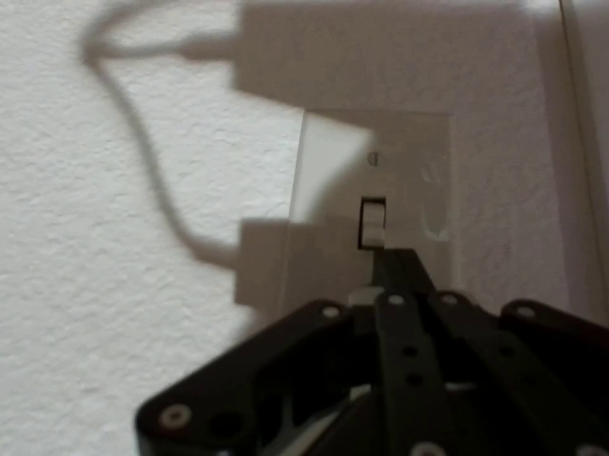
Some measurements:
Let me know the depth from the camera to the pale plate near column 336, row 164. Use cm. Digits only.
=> 20.1
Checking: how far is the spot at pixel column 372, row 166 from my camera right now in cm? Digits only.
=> 19.8
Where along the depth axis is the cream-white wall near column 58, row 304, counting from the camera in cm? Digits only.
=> 18.9
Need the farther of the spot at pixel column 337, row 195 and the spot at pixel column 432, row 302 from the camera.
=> spot at pixel column 337, row 195
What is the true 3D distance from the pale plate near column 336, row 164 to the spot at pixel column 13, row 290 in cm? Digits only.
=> 14.4
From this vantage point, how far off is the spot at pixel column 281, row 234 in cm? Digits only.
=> 19.2
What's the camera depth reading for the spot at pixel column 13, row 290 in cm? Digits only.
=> 19.4
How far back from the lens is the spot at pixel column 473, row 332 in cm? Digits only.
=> 10.7
